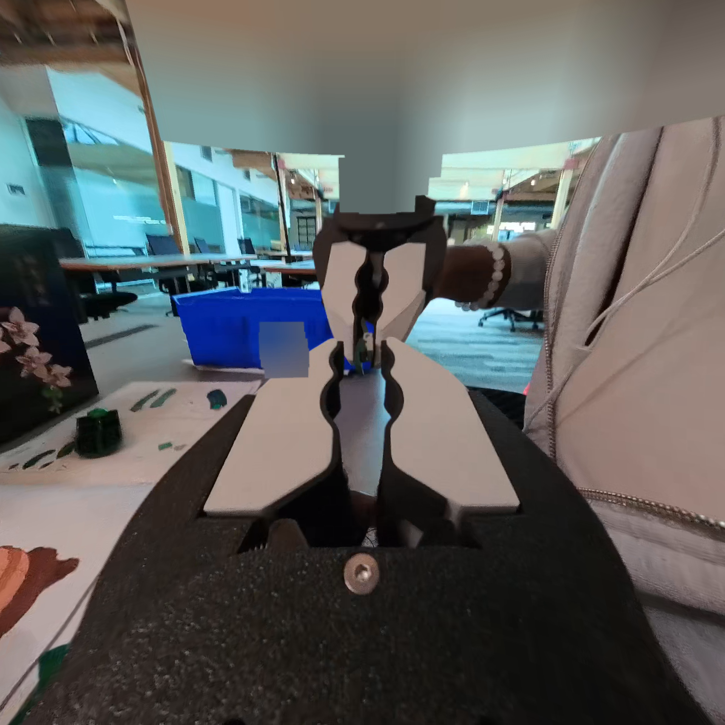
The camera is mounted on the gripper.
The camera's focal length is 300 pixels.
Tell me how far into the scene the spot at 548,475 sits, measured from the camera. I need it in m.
I'd estimate 0.069 meters.
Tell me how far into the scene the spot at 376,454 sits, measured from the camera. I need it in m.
I'd estimate 0.272 meters.
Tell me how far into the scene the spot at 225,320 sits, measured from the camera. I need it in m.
I'd estimate 0.418 meters.
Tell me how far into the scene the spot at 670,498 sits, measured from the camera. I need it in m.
I'd estimate 0.120 meters.
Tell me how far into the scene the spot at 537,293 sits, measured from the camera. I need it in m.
I'd estimate 0.330 meters.
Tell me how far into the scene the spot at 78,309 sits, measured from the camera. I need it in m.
I'd estimate 2.089 meters.
